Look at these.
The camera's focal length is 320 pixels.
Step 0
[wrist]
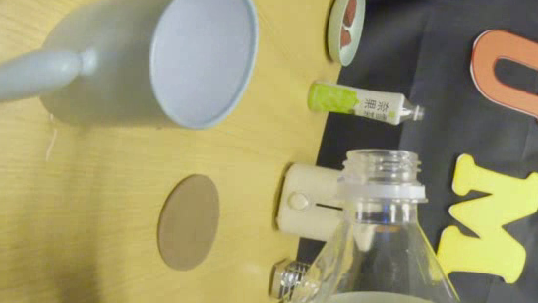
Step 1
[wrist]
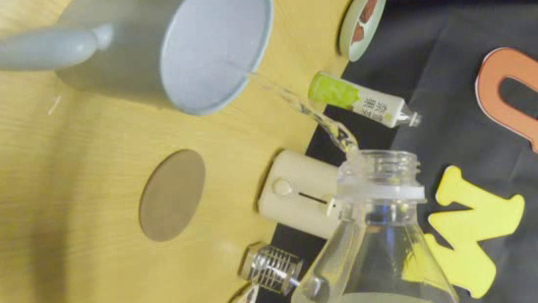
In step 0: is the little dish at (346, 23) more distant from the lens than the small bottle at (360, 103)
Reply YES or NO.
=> YES
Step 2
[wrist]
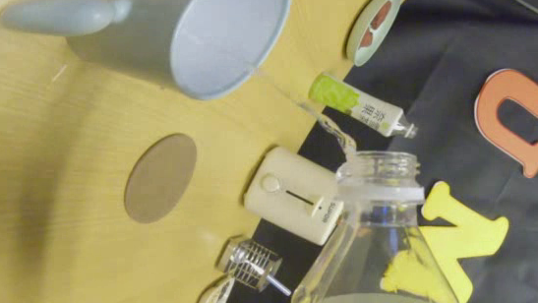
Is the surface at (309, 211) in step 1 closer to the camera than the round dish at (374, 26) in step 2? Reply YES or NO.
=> YES
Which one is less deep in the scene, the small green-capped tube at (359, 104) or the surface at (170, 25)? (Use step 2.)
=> surface at (170, 25)
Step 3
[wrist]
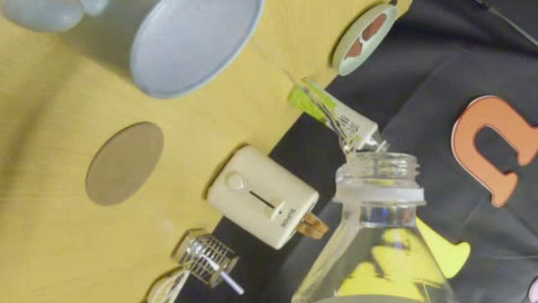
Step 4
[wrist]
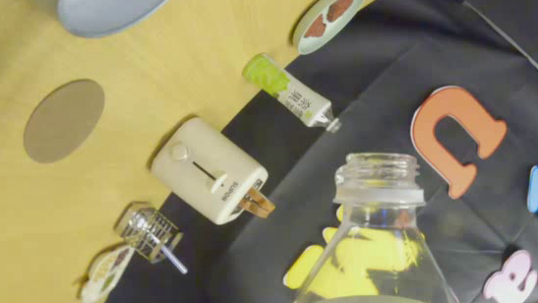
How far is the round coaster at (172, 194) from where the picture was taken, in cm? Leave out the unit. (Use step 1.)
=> 35.3
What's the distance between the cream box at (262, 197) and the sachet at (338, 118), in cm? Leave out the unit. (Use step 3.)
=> 20.7
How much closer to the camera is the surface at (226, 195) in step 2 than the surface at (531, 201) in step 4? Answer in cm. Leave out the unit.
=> 23.9
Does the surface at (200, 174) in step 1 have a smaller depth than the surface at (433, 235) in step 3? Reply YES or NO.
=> YES
